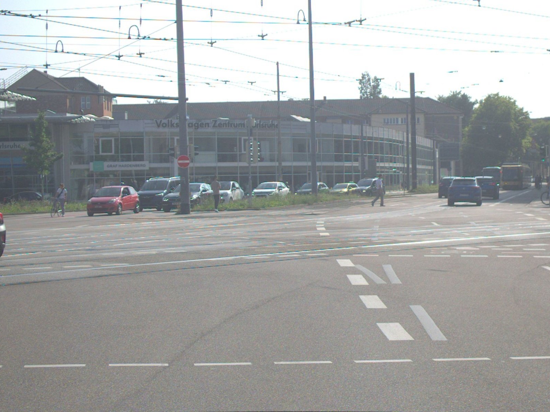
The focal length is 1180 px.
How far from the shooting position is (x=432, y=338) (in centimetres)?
1181

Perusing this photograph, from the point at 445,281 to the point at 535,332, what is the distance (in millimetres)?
5431

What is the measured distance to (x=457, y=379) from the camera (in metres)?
9.35

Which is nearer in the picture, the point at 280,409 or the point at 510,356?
the point at 280,409

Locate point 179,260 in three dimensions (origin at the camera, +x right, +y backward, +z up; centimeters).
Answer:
(-179, -2211, -101)

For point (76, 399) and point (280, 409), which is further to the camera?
point (76, 399)

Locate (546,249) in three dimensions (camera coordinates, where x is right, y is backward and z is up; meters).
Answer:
(5.54, -24.02, -0.88)

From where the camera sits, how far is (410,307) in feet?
47.8

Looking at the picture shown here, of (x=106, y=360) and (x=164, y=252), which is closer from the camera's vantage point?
(x=106, y=360)

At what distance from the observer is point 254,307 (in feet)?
47.9

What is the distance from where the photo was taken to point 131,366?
32.3ft

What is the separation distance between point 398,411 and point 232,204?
168 ft

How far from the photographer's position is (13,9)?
26.3 m

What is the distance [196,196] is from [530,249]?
31.6 meters

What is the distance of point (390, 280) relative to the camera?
17805 mm

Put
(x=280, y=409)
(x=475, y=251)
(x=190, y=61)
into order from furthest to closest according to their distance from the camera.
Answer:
(x=190, y=61), (x=475, y=251), (x=280, y=409)

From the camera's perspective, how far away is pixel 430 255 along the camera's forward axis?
22.4 metres

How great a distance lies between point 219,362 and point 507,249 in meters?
14.7

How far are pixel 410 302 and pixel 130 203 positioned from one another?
44369 mm

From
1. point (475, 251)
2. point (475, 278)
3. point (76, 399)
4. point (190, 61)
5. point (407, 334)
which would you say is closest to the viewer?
point (76, 399)

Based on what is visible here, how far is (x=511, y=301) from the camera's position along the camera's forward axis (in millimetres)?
15262

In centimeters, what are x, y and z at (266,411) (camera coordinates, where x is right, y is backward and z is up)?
(-6, -798, -138)

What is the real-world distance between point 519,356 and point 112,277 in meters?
8.98
